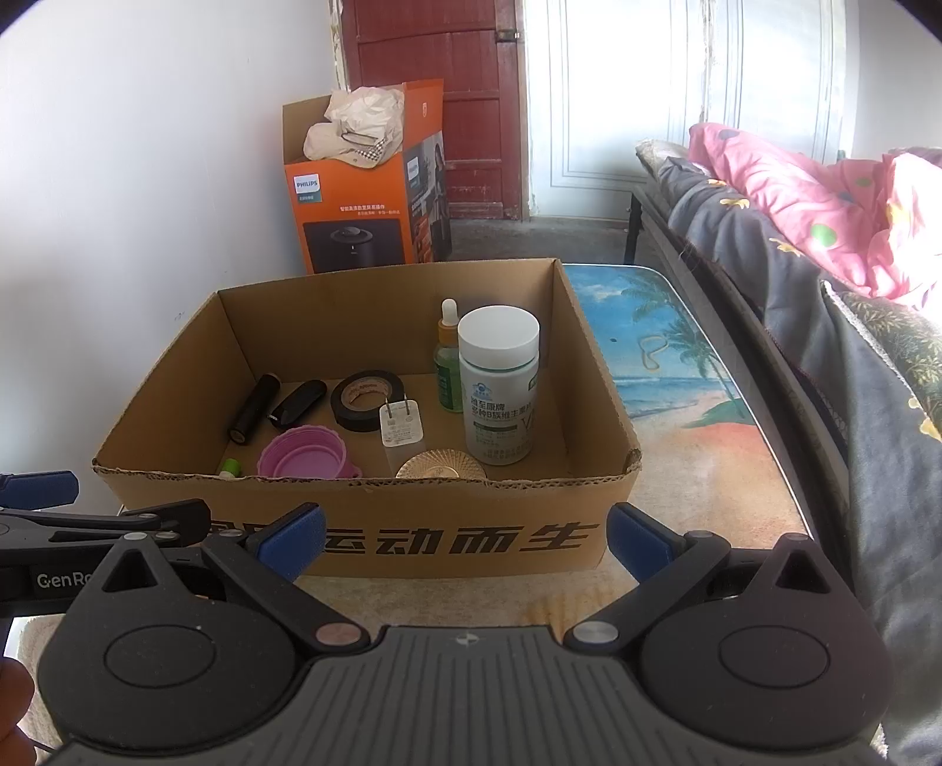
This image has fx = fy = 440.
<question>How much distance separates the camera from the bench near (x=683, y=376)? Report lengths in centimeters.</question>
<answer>approx. 38.9 centimeters</answer>
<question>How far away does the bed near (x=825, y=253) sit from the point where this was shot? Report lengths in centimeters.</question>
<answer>approx. 48.3 centimeters</answer>
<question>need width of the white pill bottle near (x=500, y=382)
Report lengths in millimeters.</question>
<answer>approx. 50 millimeters</answer>
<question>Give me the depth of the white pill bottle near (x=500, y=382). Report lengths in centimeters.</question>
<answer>approx. 26.9 centimeters</answer>
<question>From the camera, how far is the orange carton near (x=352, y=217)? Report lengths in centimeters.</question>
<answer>approx. 126.0 centimeters</answer>
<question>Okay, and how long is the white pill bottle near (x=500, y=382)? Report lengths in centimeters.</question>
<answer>approx. 11.5 centimeters</answer>
